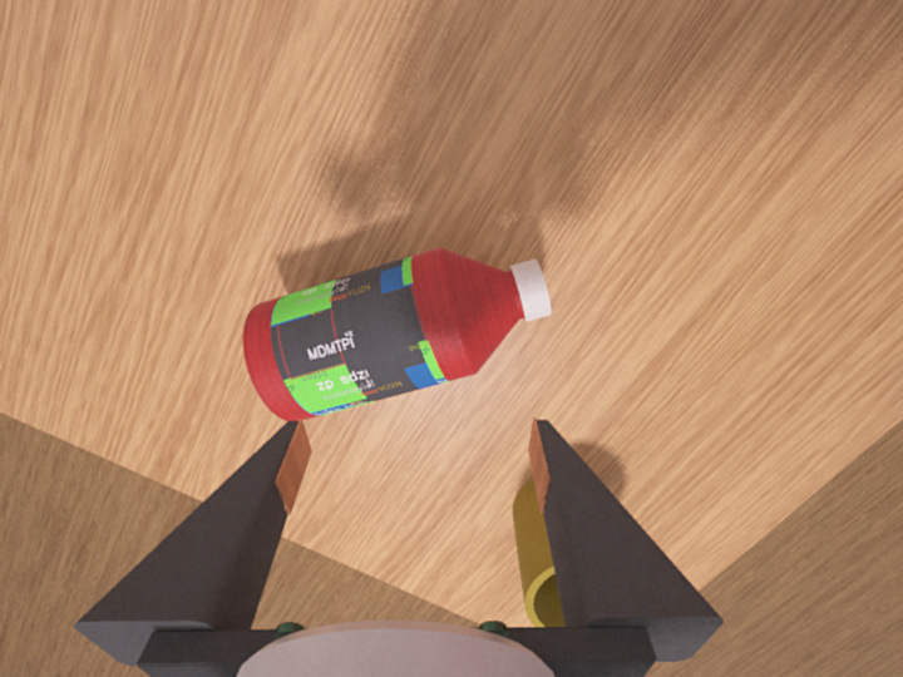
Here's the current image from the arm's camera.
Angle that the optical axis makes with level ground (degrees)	69
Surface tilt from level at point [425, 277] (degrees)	50
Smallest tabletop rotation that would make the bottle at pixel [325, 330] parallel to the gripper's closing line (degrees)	17
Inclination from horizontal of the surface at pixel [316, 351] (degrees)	17
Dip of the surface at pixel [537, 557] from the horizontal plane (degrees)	90
